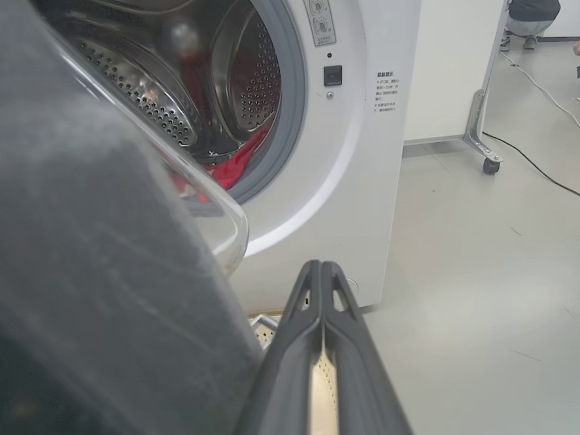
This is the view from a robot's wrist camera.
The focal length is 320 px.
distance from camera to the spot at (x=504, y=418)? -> From where the picture was taken, the spot at (x=504, y=418) is about 18.1 inches away.
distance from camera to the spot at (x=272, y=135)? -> From where the picture was taken, the spot at (x=272, y=135) is about 16.3 inches away.
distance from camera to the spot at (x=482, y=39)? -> From where the picture was taken, the spot at (x=482, y=39) is about 37.0 inches away.
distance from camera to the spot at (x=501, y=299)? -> From where the picture was taken, the spot at (x=501, y=299) is about 25.6 inches away.
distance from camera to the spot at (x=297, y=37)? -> From where the picture was taken, the spot at (x=297, y=37) is about 13.8 inches away.
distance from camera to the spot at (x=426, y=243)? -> From where the picture was taken, the spot at (x=426, y=243) is about 32.3 inches away.
